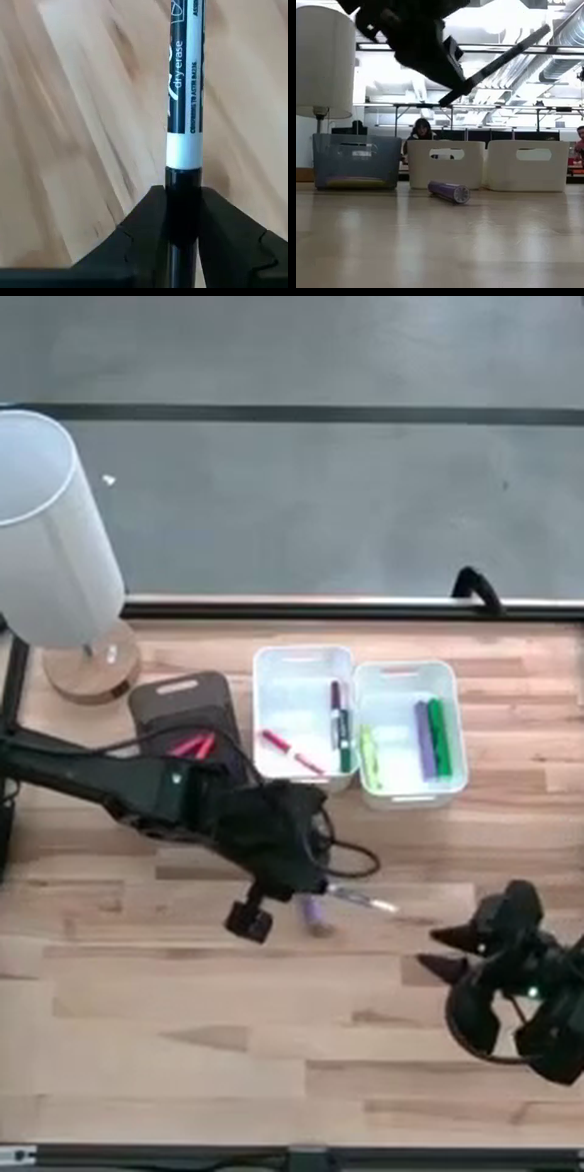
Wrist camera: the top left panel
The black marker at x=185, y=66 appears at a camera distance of 3.6 in.
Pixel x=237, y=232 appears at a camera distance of 2.9 in.
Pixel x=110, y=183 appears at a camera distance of 8.8 in.
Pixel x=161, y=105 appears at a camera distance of 9.2 in.
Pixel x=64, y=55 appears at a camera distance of 10.2 in.
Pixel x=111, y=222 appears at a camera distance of 8.5 in.
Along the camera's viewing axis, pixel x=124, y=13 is 10.4 in out.
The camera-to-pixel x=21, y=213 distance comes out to 8.9 in.
